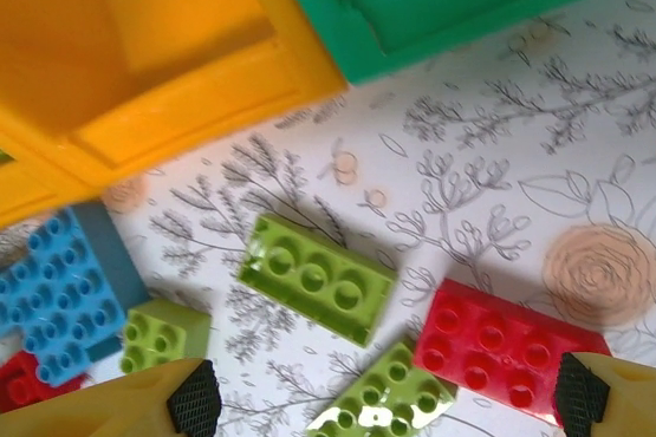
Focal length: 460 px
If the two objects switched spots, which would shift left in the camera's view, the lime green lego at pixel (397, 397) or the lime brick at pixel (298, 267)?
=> The lime green lego
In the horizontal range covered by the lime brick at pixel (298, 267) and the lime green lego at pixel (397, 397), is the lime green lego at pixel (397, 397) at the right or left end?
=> Right
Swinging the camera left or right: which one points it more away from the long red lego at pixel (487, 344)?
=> Left
